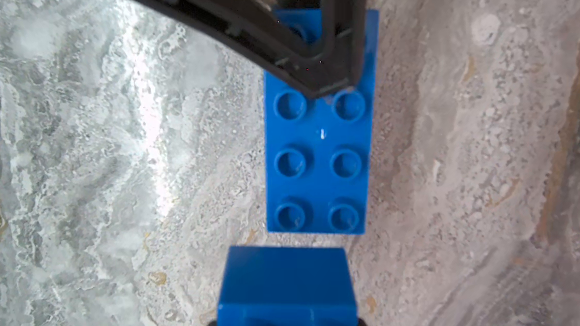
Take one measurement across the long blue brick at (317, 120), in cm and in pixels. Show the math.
Actual span ≈ 3.1 cm
Endpoints: (264, 119), (372, 123)
Span in pixels = √((372 − 264)² + (123 − 119)²) = 108 px
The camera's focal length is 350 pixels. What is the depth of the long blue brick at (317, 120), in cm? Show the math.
Depth = focal length × actual span ÷ span in pixels = 350 × 3.1 ÷ 108 = 10.0 cm
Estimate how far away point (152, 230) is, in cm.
16.2
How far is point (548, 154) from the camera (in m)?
0.139
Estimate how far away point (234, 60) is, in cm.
13.8
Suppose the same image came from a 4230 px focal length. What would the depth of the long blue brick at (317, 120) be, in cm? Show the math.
Depth = focal length × actual span ÷ span in pixels = 4230 × 3.1 ÷ 108 = 121.4 cm
